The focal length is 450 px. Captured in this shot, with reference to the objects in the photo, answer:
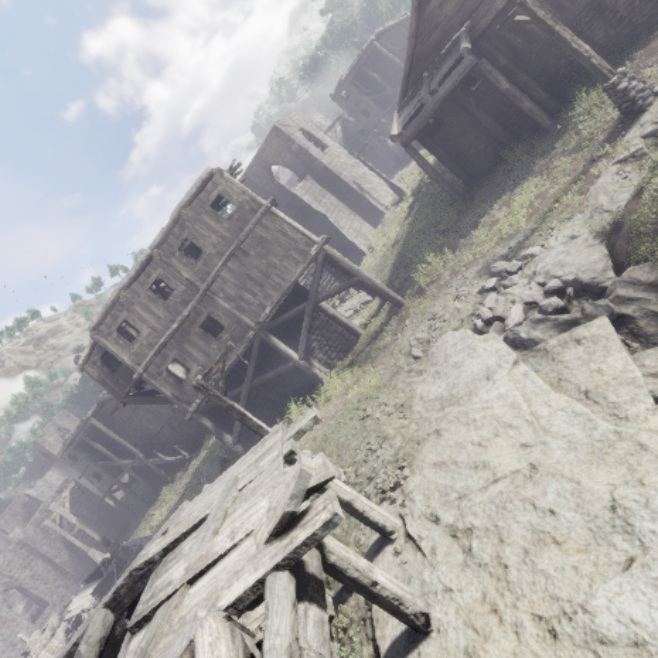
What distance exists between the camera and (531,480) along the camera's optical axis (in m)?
7.67

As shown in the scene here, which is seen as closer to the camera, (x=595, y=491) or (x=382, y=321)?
(x=595, y=491)

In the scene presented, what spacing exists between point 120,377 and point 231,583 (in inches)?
731

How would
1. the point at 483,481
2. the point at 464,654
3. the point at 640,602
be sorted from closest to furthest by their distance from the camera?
the point at 640,602, the point at 464,654, the point at 483,481

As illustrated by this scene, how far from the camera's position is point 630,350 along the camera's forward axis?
10009 millimetres

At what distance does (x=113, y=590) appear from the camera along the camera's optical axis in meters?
8.86

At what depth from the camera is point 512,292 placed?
13316 millimetres

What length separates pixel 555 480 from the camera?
737 centimetres

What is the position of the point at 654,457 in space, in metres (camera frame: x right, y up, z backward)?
(4.19, -1.64, -6.55)

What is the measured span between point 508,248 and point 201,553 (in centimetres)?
1282

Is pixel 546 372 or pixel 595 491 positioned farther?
pixel 546 372

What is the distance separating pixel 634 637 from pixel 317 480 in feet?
11.4

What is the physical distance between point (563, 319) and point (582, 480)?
5.22m

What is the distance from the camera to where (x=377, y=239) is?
1319 inches

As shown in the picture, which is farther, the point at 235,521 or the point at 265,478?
the point at 265,478

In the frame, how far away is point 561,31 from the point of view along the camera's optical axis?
1324 centimetres

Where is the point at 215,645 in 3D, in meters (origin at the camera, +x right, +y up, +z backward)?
(-0.97, -2.62, -3.91)

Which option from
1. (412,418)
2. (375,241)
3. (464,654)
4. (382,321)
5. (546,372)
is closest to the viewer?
(464,654)

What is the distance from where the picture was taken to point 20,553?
40.0 m

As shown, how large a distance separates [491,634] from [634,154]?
41.3 ft

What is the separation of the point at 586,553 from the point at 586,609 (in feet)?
2.28

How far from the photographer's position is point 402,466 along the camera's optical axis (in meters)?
10.8

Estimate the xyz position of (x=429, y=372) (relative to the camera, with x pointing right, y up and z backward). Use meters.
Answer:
(2.91, -1.24, -14.06)
